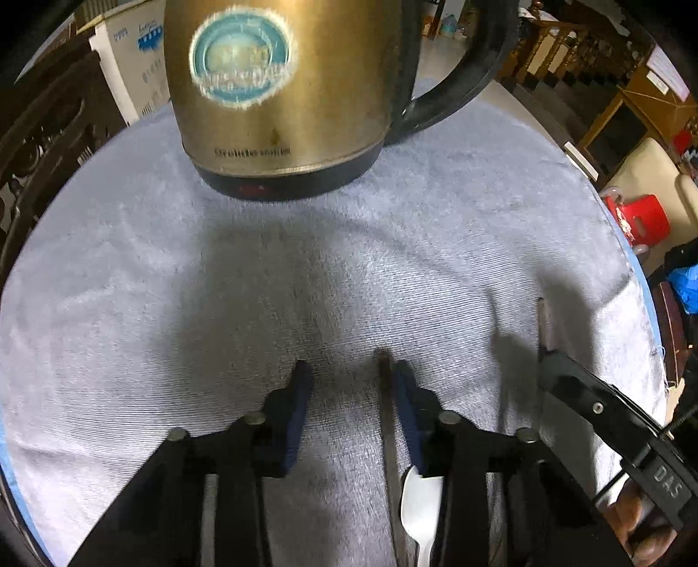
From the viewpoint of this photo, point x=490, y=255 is 17 cm away.
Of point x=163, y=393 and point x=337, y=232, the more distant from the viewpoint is point x=337, y=232.
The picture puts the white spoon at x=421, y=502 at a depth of 11 cm.
